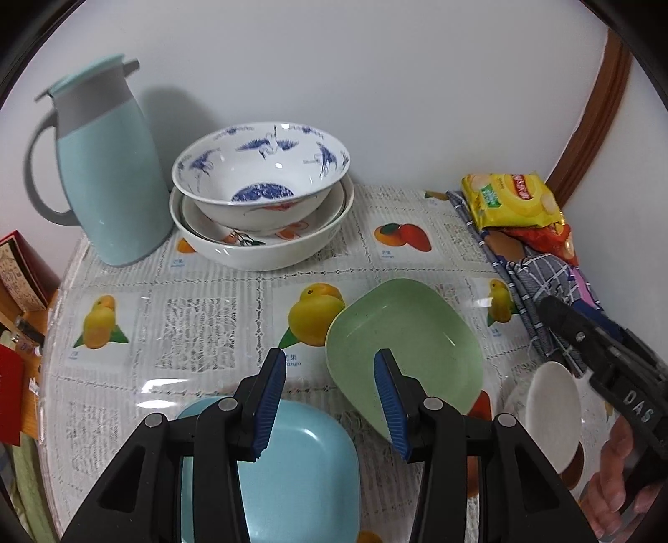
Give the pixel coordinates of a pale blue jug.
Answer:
(107, 175)

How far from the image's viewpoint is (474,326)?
265mm

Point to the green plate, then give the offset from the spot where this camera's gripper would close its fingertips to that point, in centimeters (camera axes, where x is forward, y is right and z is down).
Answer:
[400,343], offset (10.8, 6.8, 1.6)

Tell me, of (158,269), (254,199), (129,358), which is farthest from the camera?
(254,199)

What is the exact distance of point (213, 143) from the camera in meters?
0.243

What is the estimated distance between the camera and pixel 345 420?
0.636ft

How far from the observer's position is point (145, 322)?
0.207m

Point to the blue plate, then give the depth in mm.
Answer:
[291, 472], 157 mm

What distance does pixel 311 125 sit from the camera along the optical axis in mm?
299

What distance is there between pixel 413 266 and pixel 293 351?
175mm

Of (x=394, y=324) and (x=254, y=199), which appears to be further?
(x=254, y=199)

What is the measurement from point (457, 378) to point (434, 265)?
0.144 meters

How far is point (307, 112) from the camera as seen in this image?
28.0 centimetres

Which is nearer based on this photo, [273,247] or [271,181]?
[273,247]

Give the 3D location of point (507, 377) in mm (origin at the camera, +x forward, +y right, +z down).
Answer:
(232, 204, 100)

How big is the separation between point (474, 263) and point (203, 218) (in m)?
0.350

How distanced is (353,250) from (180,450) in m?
0.264

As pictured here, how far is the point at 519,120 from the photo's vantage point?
0.301 meters

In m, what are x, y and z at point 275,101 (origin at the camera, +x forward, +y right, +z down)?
(0.258, -0.070, -0.242)

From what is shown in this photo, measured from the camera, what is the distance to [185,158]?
8.37 inches
